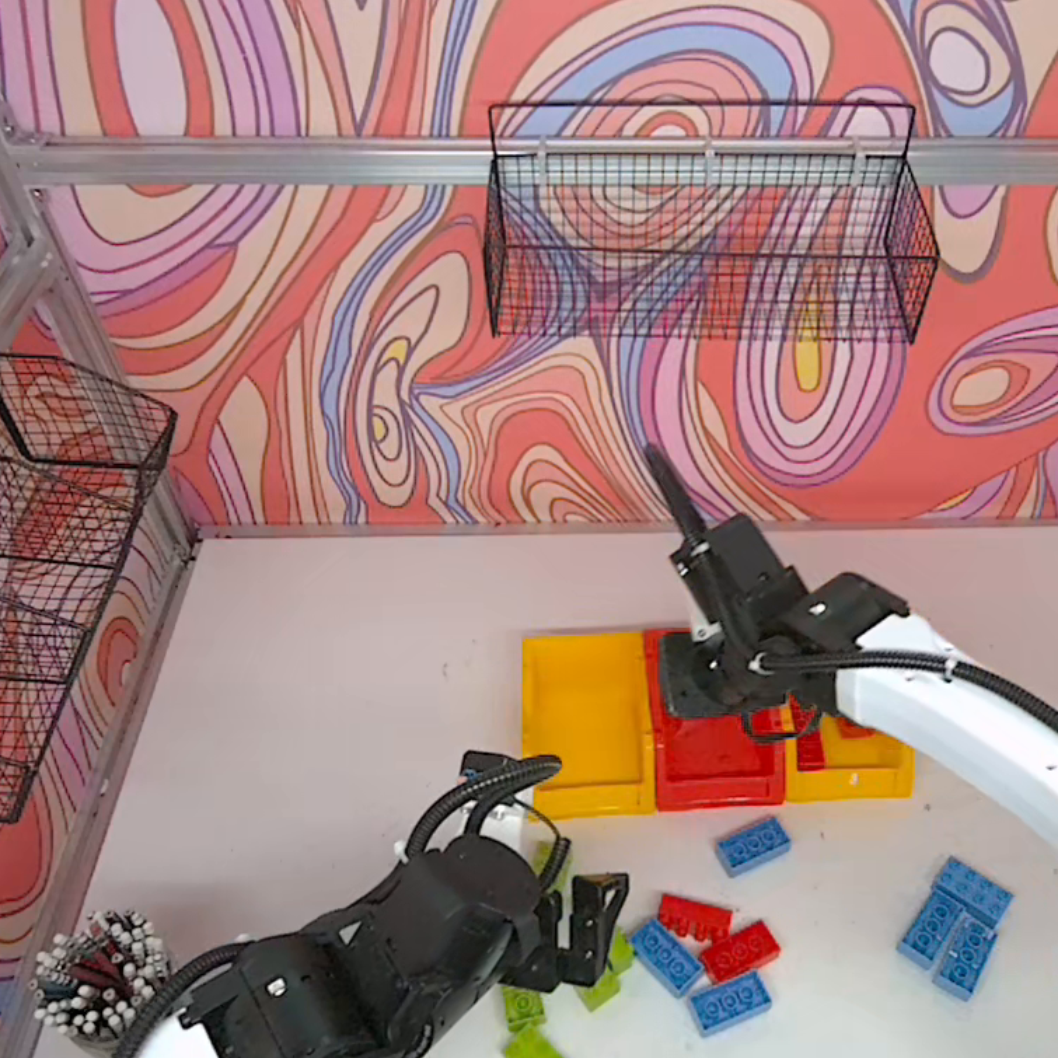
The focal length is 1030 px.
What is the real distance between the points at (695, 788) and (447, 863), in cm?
46.3
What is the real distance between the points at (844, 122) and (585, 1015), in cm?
82.6
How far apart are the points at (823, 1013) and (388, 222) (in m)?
0.831
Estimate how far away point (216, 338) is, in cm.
109.1
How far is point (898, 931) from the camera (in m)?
0.909
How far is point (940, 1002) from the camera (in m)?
0.879
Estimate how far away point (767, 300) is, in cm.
106.8
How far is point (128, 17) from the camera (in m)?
0.857
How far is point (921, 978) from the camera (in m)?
0.884
